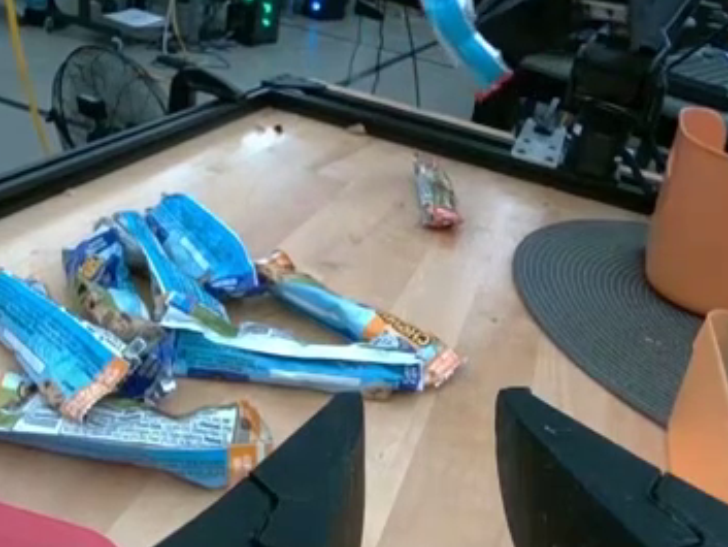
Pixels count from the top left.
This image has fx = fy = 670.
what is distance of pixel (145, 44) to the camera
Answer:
The camera sees pixel (145, 44) at a depth of 3.558 metres.
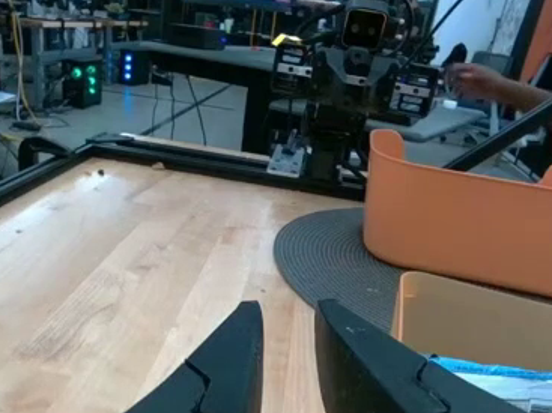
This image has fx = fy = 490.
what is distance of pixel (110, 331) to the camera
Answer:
The camera sees pixel (110, 331) at a depth of 0.356 metres.
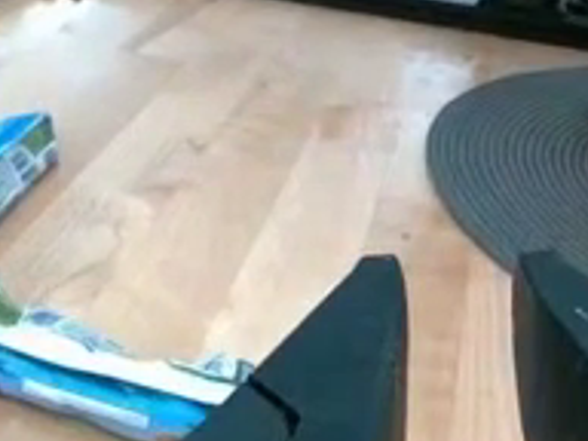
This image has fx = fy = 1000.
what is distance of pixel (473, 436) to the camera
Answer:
The camera sees pixel (473, 436) at a depth of 0.338 metres.
